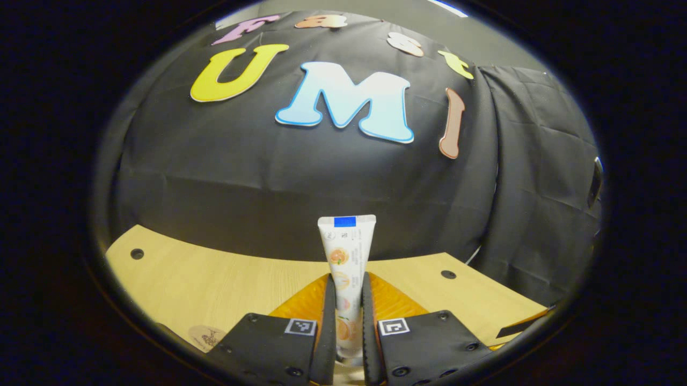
the white toothpaste tube seen at (347, 252) or pixel (251, 108) in front: the white toothpaste tube seen at (347, 252)
pixel (400, 312) distance from viewpoint: 7.5cm
farther from viewpoint pixel (476, 216) vs pixel (279, 170): pixel (476, 216)
3D distance between pixel (476, 216) and the white toothpaste tube seen at (347, 252): 85.8cm
pixel (367, 122) camera depth: 45.9cm
camera-nearest of pixel (418, 244) and pixel (355, 187): pixel (355, 187)
